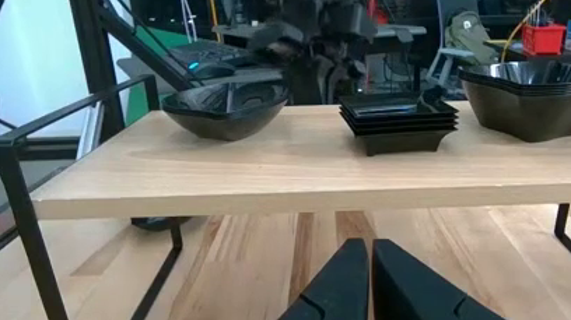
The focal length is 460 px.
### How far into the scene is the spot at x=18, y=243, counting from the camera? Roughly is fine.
About 54 centimetres.

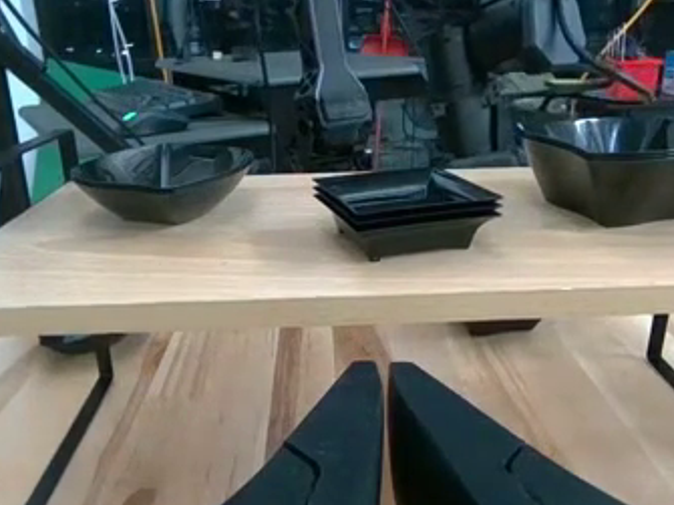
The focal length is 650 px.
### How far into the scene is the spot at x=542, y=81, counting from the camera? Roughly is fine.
About 58 centimetres.

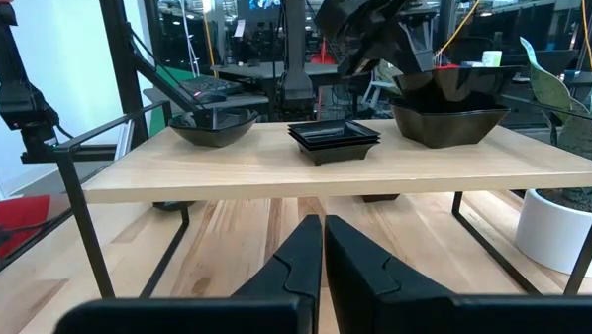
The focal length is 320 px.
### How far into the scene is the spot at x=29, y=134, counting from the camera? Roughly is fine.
About 74 centimetres.

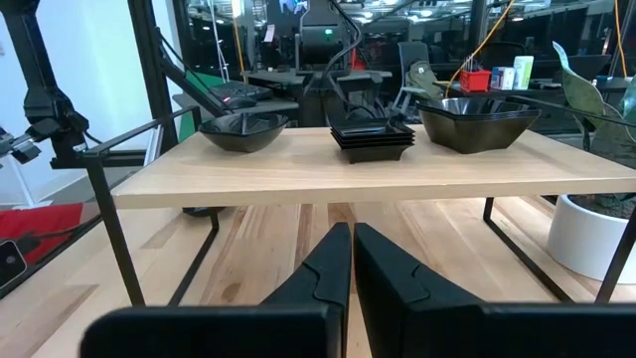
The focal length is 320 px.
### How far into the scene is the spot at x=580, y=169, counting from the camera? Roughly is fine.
About 25 centimetres.

